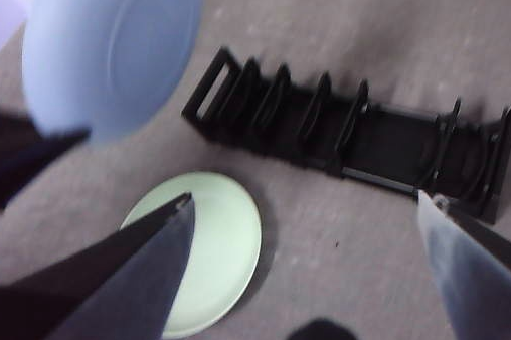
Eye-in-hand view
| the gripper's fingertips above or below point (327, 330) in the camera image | above |
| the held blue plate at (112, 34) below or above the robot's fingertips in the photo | above |
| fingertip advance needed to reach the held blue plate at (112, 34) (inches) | 8.6 |
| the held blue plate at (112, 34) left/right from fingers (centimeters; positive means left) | +14.9 |
